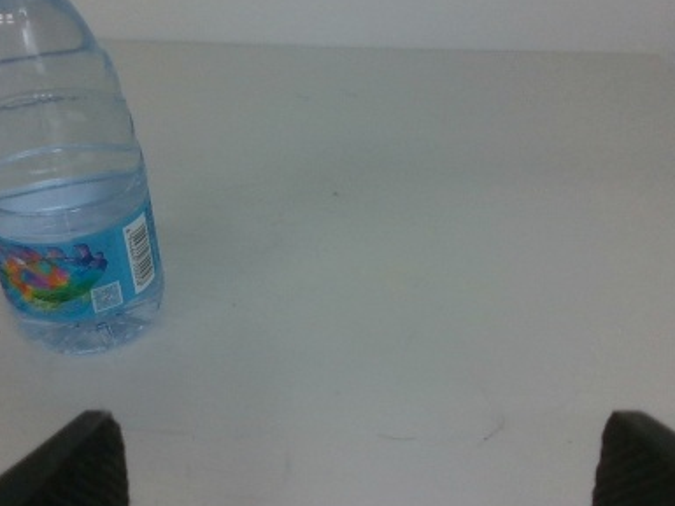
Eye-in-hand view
Query: Could you estimate how far point (658, 337) is from the camera?
Options: 0.554 meters | 0.352 meters
Result: 0.352 meters
Query: please estimate depth for point (167, 214)
Options: 0.229 meters | 0.790 meters | 0.425 meters | 0.123 meters
Result: 0.425 meters
Query: Can you measure point (21, 174) to point (311, 352)?
Options: 0.289 meters | 0.065 meters | 0.137 meters
Result: 0.137 meters
Query: Need the farther of point (60, 160) and point (630, 356) from the camera.
Options: point (630, 356) | point (60, 160)
Result: point (630, 356)
Query: Quick sanity check: point (21, 174) more than 0.16 meters out from the camera?
Options: Yes | No
Result: Yes
Query: Can you tell how far point (311, 352) is from the camera?
Options: 0.231 meters | 0.502 meters | 0.340 meters
Result: 0.340 meters
Query: dist point (658, 337) to point (167, 214)?
Options: 0.250 meters | 0.515 meters
Result: 0.250 meters
